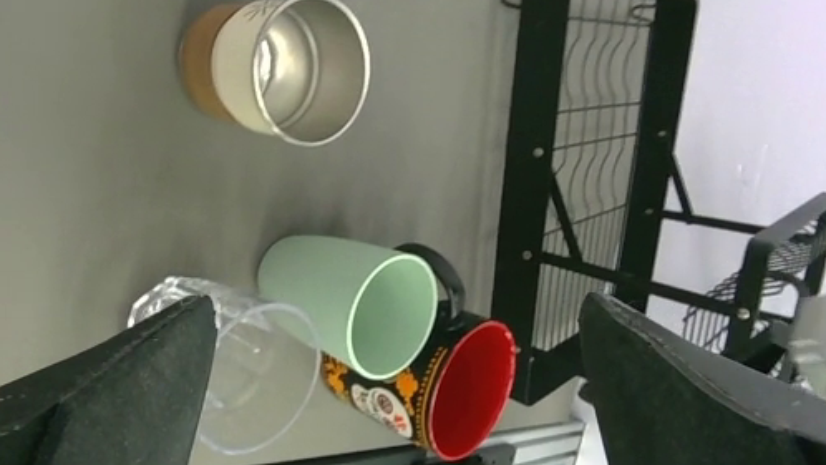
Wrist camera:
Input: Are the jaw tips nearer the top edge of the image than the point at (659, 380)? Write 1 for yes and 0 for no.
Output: 1
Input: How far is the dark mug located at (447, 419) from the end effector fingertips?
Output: approx. 36.9 cm
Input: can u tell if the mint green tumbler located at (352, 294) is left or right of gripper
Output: left
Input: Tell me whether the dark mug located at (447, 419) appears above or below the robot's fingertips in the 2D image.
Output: below
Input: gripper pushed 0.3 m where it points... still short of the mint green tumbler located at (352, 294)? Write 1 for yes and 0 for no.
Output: 0
